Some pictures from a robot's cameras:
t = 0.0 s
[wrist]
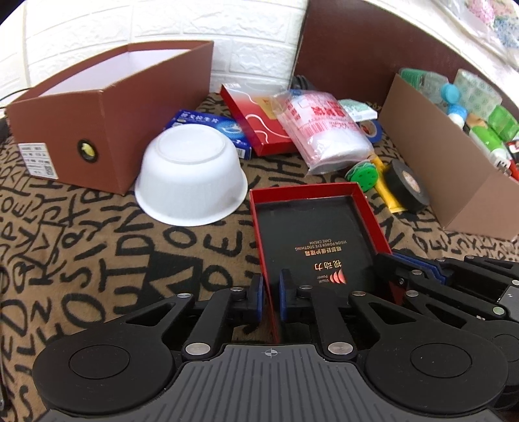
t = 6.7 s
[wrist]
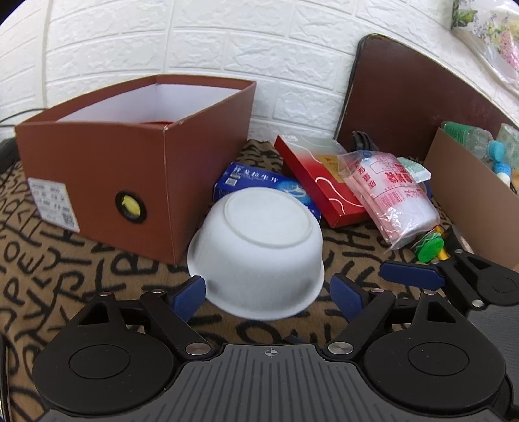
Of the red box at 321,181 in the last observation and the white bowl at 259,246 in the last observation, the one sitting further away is the red box.
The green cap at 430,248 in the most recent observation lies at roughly 8.8 inches from the camera.
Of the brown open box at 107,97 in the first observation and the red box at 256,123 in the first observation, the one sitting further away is the red box.
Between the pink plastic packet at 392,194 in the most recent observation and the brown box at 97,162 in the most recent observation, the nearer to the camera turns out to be the brown box.
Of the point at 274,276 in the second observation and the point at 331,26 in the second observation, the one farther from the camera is the point at 331,26 in the second observation.
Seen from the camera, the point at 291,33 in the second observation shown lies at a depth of 12.0 inches.
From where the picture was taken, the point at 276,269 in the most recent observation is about 5.8 inches away.
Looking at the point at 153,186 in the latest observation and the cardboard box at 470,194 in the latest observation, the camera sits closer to the point at 153,186 in the latest observation.
